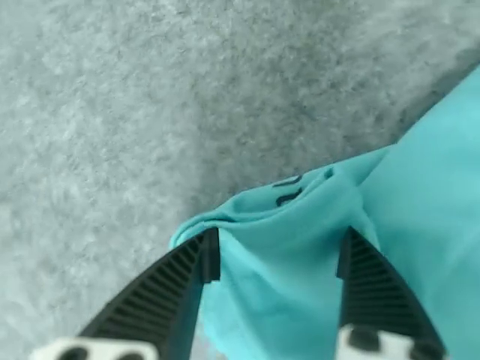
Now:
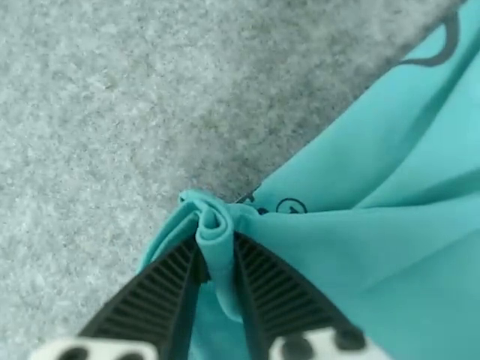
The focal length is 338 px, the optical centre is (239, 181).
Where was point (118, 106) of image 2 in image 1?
[186, 35]
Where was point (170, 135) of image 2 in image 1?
[234, 72]
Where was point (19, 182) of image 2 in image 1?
[66, 91]
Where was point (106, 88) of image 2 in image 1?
[177, 14]
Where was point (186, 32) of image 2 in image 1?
out of view
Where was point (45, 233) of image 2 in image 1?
[88, 145]
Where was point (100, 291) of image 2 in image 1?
[138, 207]
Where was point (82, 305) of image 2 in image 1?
[117, 218]
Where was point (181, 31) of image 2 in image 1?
out of view
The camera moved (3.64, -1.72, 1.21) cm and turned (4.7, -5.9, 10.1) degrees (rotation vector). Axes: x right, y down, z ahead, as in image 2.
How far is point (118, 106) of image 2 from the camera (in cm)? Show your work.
Same point in image 1: (186, 35)
Lens distortion: small
Corrected for the turn = (186, 35) rotated by (-4.7, 5.9, -10.1) degrees = (201, 76)
Parallax in x = 201 - 118 = 83 px
Pixels from centre = 201 - 239 = -38 px
Depth = (focal length · move right - pixels from centre · move ahead) / parallax = (338 · 3.64 - (-38) · 1.21) / 83 = (1230.32 - (-45.98)) / 83 = 1276.3 / 83 = 15.4 cm
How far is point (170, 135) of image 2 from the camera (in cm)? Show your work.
Same point in image 1: (234, 72)
Lens distortion: small
Corrected for the turn = (234, 72) rotated by (-4.7, 5.9, -10.1) degrees = (252, 101)
Parallax in x = 252 - 170 = 82 px
Pixels from centre = 252 - 239 = 13 px
Depth = (focal length · move right - pixels from centre · move ahead) / parallax = (338 · 3.64 - 13 · 1.21) / 82 = (1230.32 - 15.73) / 82 = 1214.59 / 82 = 14.8 cm
